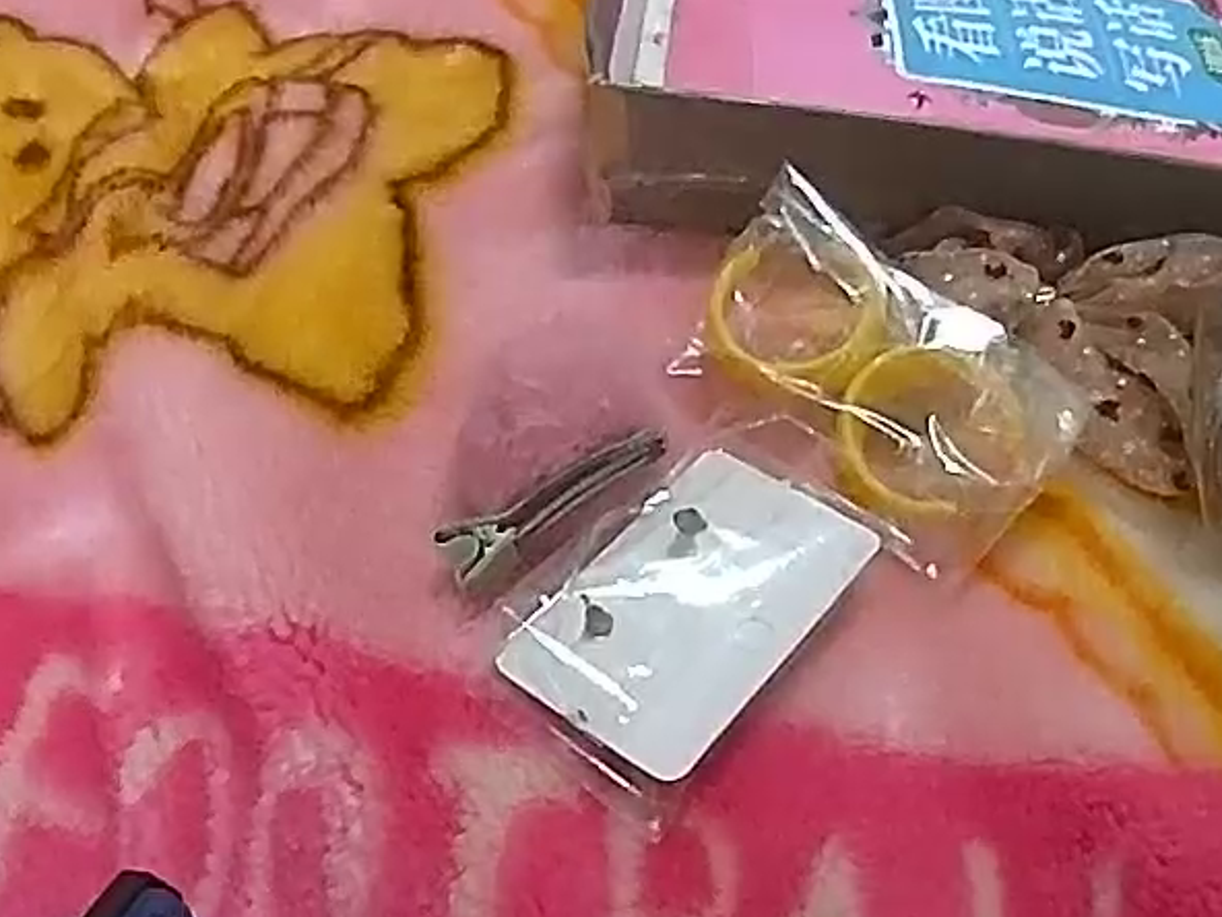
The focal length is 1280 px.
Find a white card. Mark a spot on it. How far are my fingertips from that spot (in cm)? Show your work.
Where the fingertips would meet: pixel (707, 875), depth ≈ 13.1 cm
White card: pixel (669, 628), depth ≈ 22.0 cm
Forward = object depth - fingertip depth = 22.0 - 13.1 = 8.9 cm
Right of the fingertips ≈ -0.7 cm
Down from the fingertips ≈ -2.0 cm
Total distance = √(forward² + right² + down²) = √(8.9² + (-0.7)² + (-2.0)²) = 9.1 cm
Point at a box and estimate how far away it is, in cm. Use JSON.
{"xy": [911, 3], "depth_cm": 38.1}
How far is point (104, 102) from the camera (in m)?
0.335
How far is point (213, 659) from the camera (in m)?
0.215
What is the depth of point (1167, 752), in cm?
21.8
